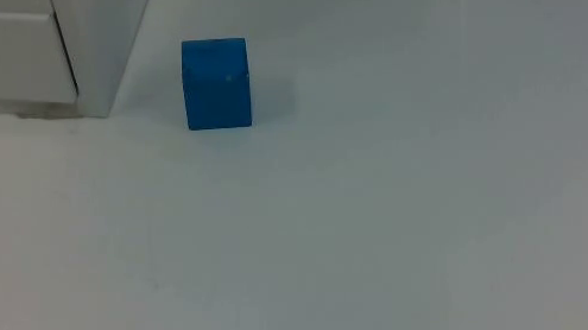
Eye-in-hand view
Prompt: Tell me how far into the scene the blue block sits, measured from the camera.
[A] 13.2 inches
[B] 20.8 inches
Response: [B] 20.8 inches

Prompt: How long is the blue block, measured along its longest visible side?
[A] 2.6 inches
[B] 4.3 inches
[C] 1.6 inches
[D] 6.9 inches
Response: [A] 2.6 inches

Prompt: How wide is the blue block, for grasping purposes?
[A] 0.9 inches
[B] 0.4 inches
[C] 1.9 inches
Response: [C] 1.9 inches

